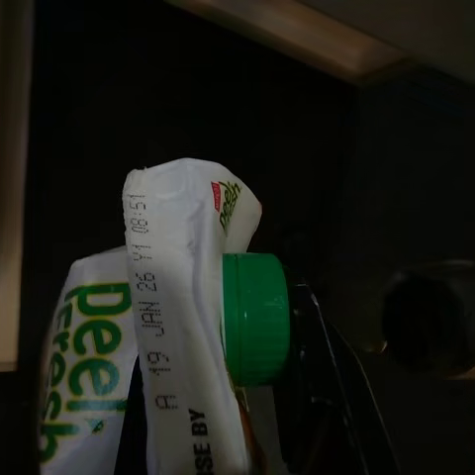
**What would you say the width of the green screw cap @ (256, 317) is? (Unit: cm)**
Probably around 1.2 centimeters.

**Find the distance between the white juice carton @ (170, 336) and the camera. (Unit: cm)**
It's roughly 6.8 centimeters from the lens.

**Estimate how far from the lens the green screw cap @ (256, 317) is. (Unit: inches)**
It's about 2.9 inches away.

